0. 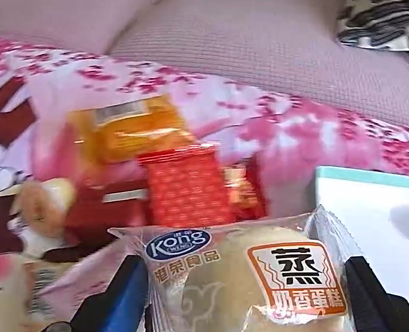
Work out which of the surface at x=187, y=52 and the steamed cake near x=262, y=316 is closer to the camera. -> That's the steamed cake near x=262, y=316.
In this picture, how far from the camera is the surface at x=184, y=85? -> Approximately 39.6 cm.
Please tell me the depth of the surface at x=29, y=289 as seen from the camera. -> Maybe 22.2 cm.
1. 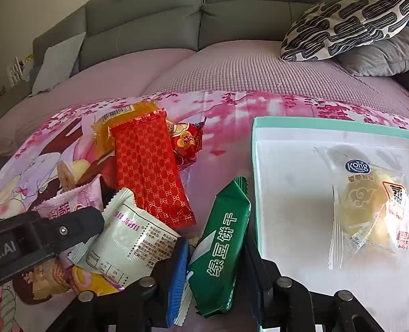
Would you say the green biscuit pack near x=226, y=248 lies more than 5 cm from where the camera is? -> yes
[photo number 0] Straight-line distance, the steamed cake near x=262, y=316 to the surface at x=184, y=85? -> About 33.8 cm.
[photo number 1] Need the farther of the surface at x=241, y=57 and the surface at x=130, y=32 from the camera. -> The surface at x=130, y=32 is the more distant one.
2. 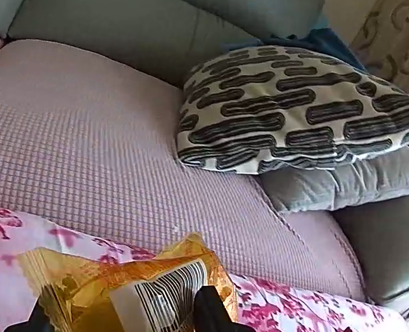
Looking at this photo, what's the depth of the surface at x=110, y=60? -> Its depth is about 75.8 cm.
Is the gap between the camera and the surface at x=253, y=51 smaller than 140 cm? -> yes
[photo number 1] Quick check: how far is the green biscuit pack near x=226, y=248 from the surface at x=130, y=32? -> Estimated: 112.8 cm.
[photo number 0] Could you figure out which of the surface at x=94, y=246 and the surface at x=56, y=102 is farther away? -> The surface at x=56, y=102 is the more distant one.
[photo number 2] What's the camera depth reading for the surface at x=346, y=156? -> That's 51.8 cm.
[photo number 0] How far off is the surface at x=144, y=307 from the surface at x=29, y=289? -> Around 16.7 cm.
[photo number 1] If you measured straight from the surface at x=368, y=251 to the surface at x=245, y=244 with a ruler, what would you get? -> roughly 11.1 cm
